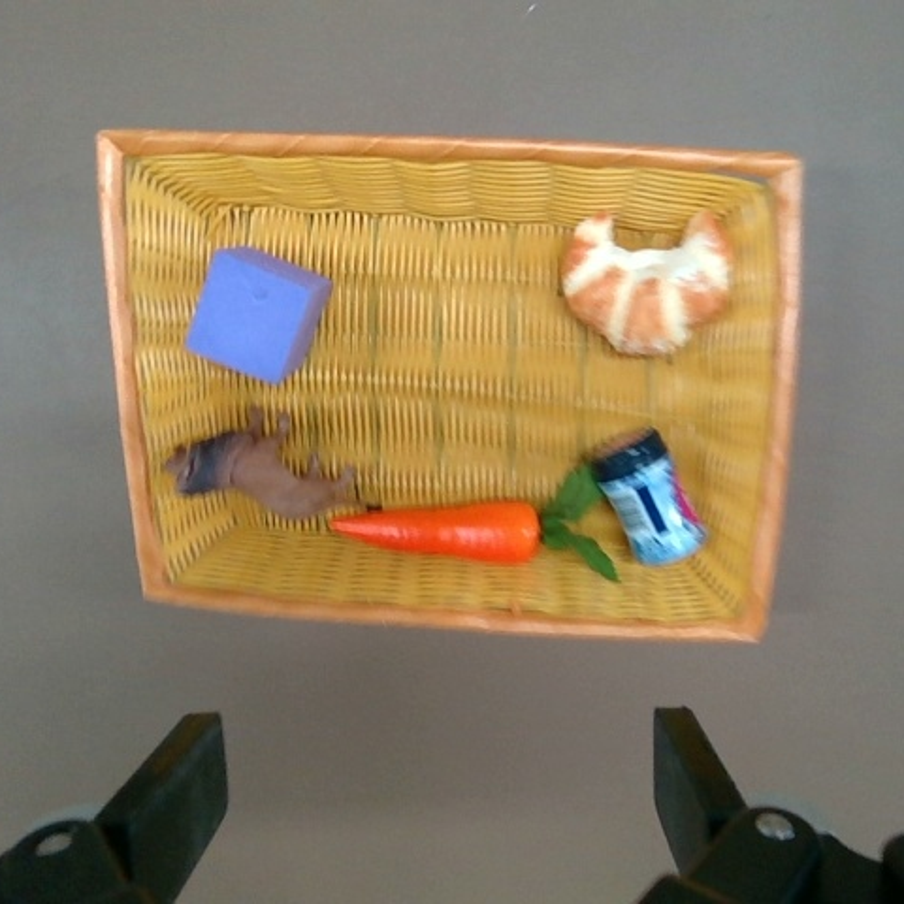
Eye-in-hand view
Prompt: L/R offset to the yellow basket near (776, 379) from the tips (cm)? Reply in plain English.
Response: Centering the tool tip on the yellow basket near (776, 379) calls for a sideways translation of 18 cm right.

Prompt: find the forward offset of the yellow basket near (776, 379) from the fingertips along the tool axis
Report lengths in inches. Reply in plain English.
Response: The forward offset of the yellow basket near (776, 379) from the gripper's fingertips along the tool axis is 11 in.

